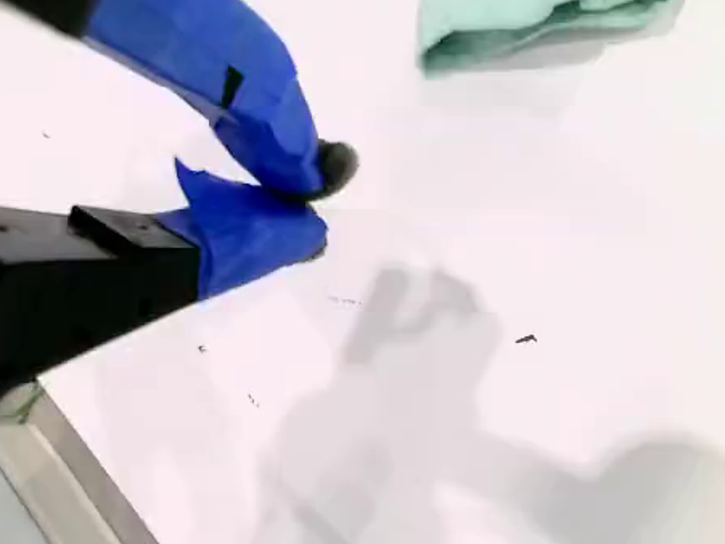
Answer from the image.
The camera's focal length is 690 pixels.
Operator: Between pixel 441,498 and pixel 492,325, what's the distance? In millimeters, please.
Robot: about 51 mm
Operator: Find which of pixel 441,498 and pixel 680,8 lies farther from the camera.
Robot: pixel 441,498
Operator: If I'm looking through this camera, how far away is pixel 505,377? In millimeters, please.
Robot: about 174 mm
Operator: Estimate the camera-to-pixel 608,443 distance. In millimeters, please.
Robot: about 158 mm
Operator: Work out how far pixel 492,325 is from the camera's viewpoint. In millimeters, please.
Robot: about 177 mm
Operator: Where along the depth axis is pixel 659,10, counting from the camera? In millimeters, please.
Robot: about 157 mm
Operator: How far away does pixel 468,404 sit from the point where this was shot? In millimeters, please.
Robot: about 180 mm
